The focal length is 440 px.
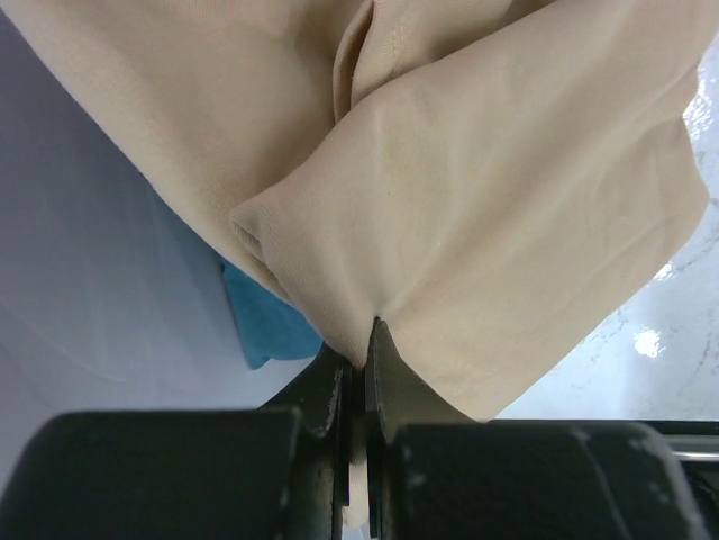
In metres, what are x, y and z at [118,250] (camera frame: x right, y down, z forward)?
(-0.114, -0.010, 0.201)

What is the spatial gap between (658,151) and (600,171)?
1.94 inches

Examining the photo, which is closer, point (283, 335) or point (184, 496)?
point (184, 496)

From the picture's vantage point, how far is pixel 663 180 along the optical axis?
240mm

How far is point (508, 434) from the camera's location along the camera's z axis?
3.2cm

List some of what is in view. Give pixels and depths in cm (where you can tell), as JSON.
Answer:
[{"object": "teal-blue t-shirt", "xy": [269, 324], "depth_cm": 29.9}, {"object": "tan t-shirt", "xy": [473, 191]}]

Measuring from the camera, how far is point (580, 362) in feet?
1.182

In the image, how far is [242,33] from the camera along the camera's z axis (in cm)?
16.1

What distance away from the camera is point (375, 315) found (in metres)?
0.142

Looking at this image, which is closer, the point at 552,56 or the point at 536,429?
the point at 536,429

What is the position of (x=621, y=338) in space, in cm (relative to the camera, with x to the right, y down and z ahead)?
(20.0, 5.2, 34.2)

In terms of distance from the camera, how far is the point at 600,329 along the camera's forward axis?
0.340 m

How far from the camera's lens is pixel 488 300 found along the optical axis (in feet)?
0.661

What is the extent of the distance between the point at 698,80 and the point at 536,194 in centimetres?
14.4

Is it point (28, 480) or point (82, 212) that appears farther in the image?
point (82, 212)

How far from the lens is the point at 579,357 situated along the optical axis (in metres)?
0.358

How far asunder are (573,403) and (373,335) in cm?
33.0

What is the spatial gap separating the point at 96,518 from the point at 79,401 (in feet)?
0.586
